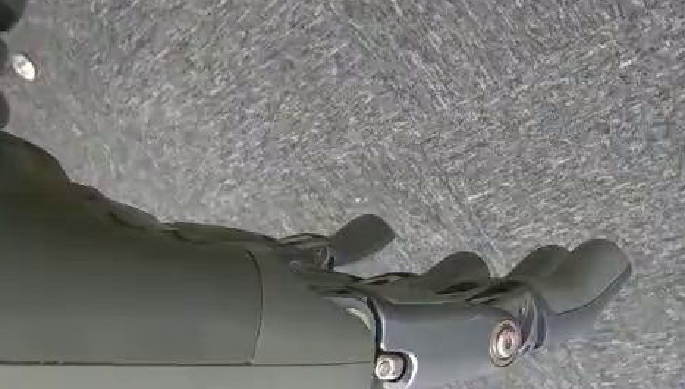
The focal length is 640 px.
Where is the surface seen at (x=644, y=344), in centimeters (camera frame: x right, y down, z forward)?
(35.2, 17.7, 71.1)

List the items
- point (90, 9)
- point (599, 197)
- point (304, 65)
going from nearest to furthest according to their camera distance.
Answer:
point (599, 197) < point (304, 65) < point (90, 9)

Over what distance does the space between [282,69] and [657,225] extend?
0.482 metres

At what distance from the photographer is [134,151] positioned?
1083mm

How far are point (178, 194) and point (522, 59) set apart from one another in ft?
2.131

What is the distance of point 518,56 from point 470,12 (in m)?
0.067

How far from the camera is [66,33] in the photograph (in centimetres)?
101.7

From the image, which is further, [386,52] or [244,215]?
[244,215]

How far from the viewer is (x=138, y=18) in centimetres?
91.3

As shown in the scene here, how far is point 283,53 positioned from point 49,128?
0.587 meters

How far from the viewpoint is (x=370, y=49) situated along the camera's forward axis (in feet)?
2.356

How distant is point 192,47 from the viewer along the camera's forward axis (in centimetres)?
88.0

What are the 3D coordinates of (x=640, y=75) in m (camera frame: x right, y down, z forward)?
(0.279, -0.111, 0.555)

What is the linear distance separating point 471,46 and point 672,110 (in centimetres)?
21.2

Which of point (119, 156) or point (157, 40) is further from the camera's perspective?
point (119, 156)

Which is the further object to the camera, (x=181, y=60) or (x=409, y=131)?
(x=181, y=60)

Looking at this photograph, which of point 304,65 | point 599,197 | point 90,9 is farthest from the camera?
point 90,9

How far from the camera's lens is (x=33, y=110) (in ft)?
3.904

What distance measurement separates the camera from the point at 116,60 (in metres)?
0.987

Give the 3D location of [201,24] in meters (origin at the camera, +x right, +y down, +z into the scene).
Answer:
(-0.179, -0.222, 0.848)

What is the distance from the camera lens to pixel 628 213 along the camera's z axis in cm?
63.8

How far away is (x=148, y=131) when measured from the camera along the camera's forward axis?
40.56 inches

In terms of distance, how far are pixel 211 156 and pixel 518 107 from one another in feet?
1.634
